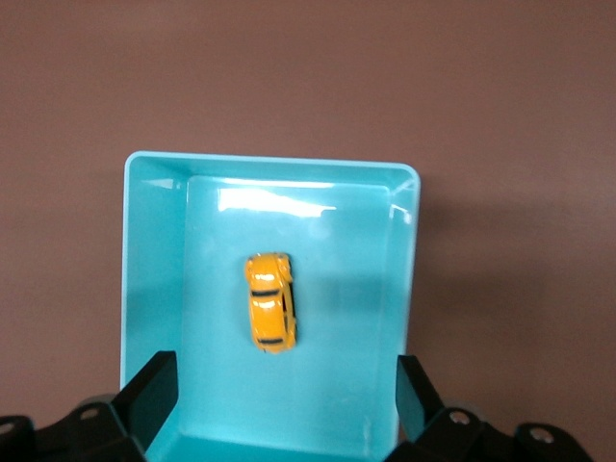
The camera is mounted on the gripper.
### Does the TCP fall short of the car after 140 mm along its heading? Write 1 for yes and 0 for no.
1

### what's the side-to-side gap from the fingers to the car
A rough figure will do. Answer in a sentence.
I'd say 31 mm to the left.

